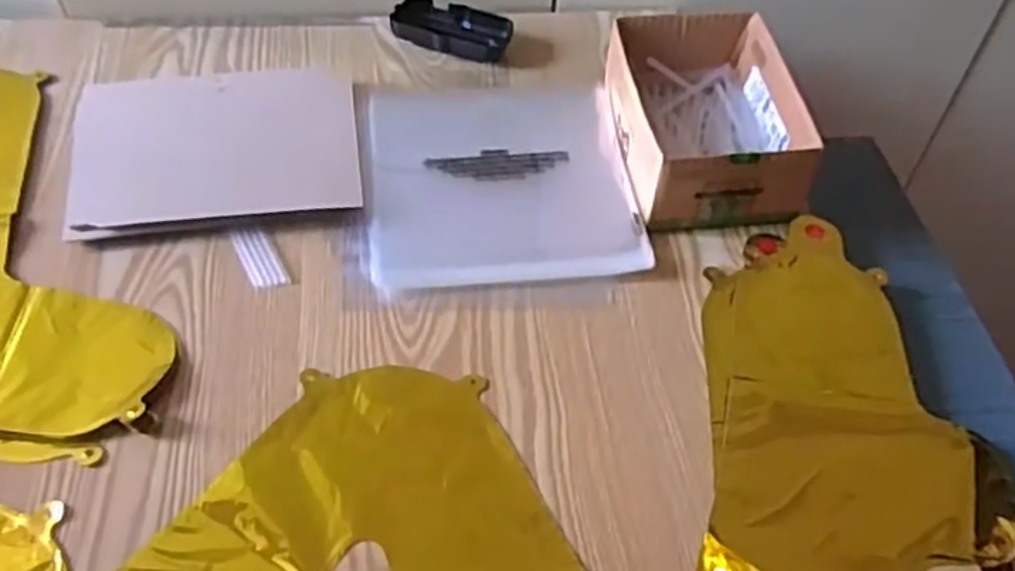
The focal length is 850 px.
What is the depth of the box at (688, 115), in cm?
67.4
